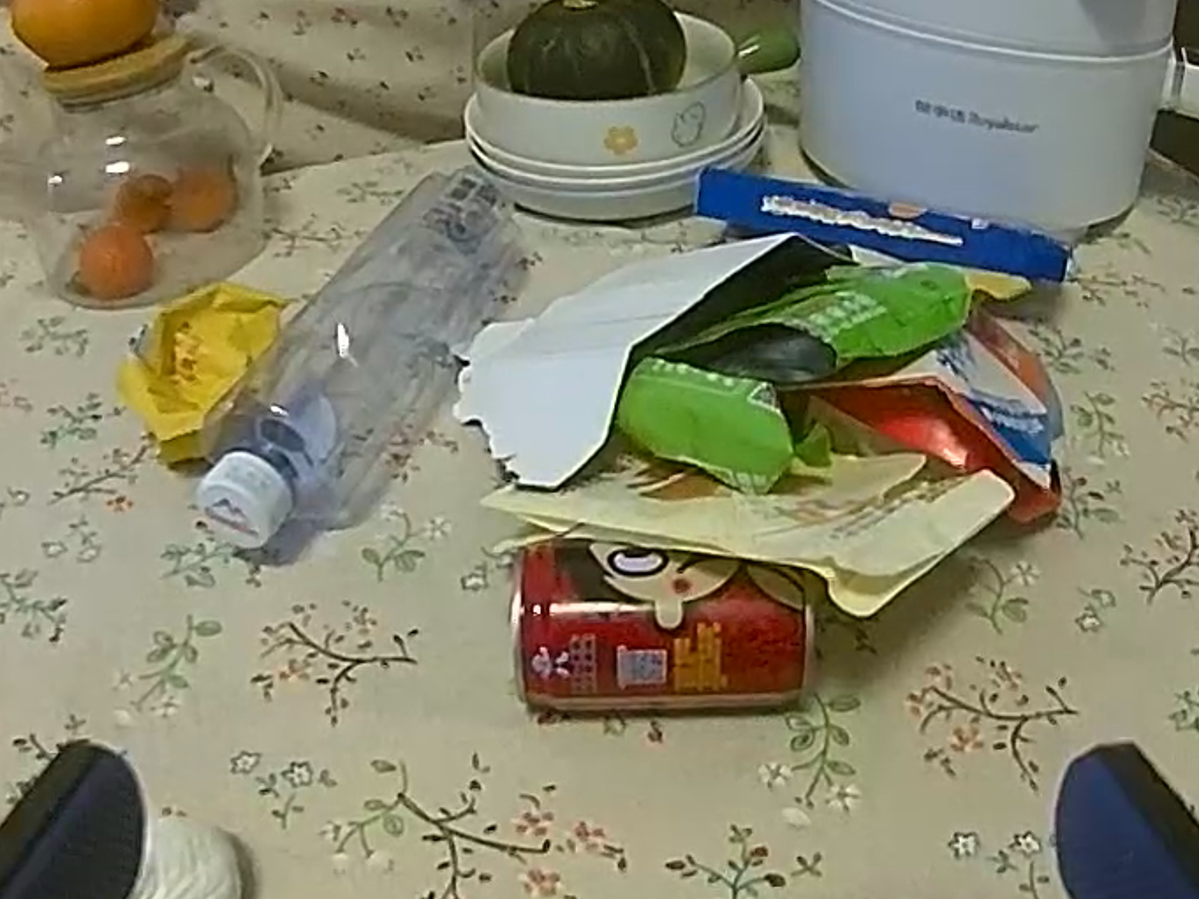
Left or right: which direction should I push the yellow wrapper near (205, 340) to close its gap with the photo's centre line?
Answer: Right
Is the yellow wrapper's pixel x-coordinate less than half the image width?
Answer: Yes
